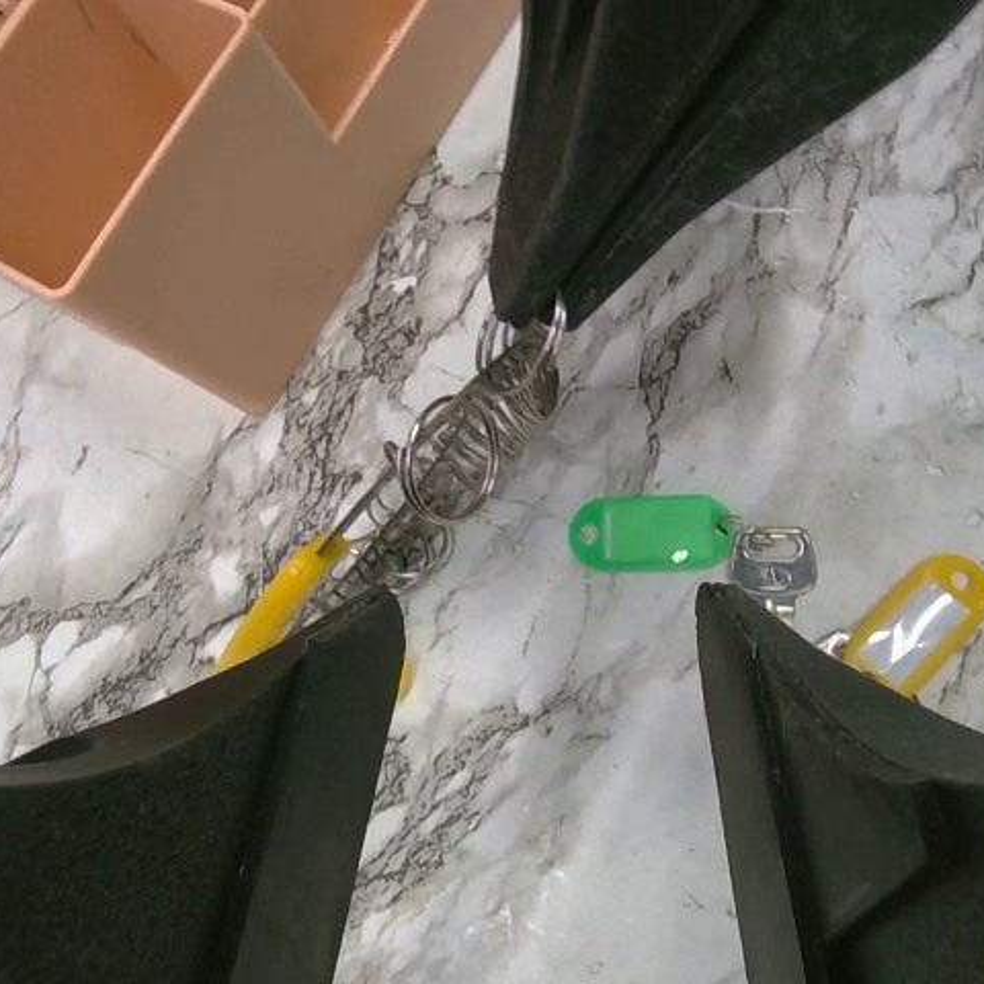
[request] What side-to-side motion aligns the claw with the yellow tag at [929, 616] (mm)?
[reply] About 101 millimetres to the right, I think.
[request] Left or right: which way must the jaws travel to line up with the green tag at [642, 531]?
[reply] I'm going with right.
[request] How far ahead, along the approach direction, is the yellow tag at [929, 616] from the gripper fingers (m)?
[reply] I'd say 0.034 metres.
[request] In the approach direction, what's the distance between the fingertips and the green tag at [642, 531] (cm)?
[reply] Approx. 6.3 centimetres.
